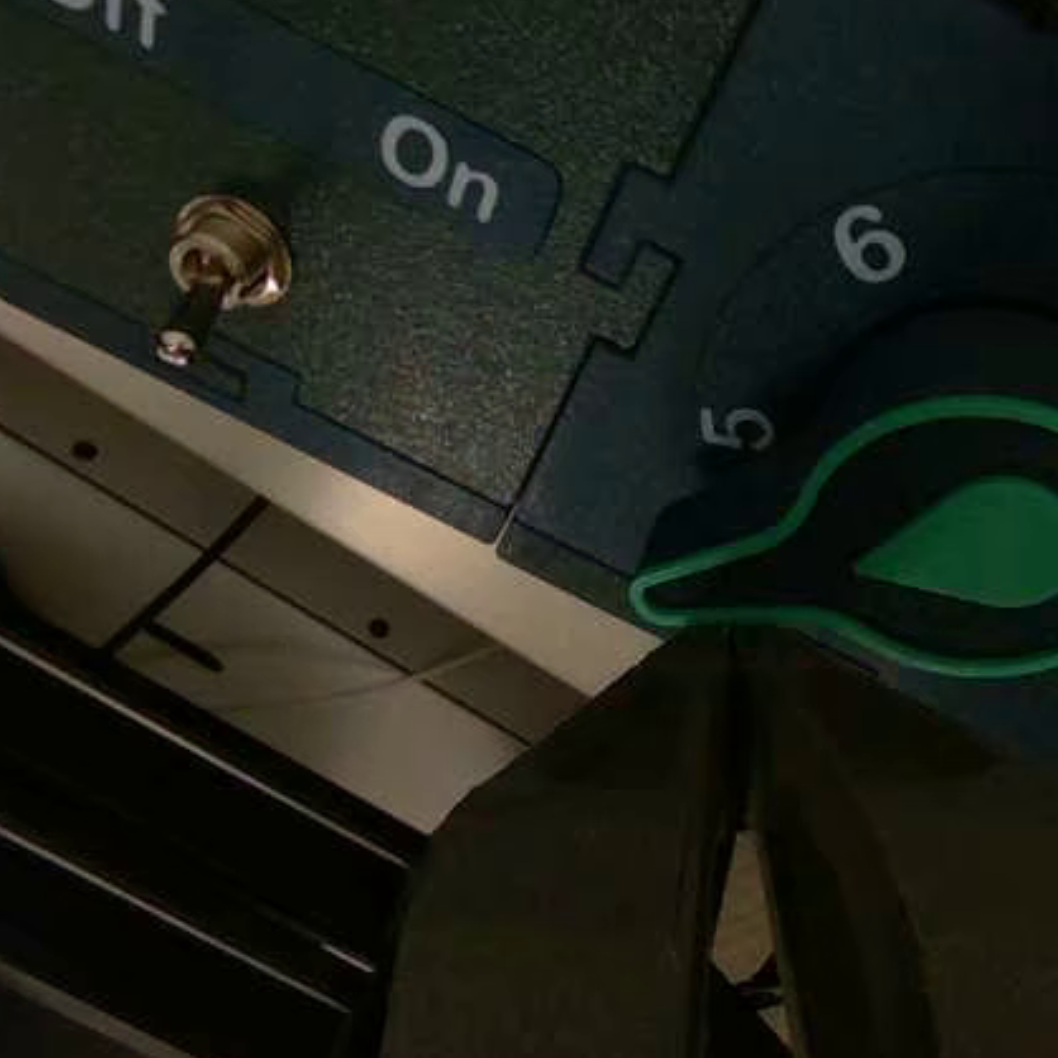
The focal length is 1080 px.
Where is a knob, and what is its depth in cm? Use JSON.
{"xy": [231, 274], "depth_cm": 14.4}
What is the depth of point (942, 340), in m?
0.122
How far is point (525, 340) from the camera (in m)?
0.147
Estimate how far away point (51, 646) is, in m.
0.372
